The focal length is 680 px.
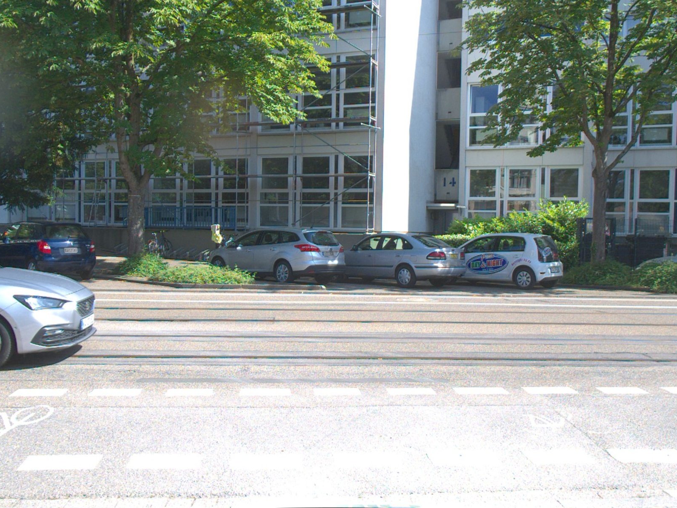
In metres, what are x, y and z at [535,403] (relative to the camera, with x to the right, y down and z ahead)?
(1.82, 1.31, 6.35)

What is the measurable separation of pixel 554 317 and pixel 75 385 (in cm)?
827

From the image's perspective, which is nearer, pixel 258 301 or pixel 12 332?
pixel 12 332

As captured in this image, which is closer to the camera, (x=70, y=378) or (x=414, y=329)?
(x=70, y=378)

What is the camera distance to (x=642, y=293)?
17.6 metres

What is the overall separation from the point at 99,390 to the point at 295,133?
21.8 metres

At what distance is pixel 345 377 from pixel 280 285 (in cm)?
952

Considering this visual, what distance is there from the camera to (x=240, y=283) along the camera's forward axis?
55.0 ft

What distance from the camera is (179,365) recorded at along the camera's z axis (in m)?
7.57

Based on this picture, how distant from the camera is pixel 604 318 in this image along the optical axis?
12.0 meters

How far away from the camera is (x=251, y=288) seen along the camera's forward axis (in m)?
16.6

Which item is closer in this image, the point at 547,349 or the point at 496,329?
the point at 547,349

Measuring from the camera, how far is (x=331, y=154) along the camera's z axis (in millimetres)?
27060

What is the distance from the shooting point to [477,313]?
12486 millimetres

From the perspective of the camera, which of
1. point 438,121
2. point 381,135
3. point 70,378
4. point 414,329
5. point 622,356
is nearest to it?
point 70,378

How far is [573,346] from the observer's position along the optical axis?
9.07m

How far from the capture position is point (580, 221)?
24526 millimetres

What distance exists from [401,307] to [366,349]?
14.8 feet

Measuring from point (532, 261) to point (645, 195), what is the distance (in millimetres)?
15484

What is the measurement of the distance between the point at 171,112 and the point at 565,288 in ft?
38.5

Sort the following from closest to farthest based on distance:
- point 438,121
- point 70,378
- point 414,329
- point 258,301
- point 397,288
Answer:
point 70,378, point 414,329, point 258,301, point 397,288, point 438,121

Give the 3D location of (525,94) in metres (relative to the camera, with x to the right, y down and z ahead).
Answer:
(5.42, -4.39, 19.84)

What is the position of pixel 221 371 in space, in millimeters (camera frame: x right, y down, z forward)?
(-1264, 1214, 7364)
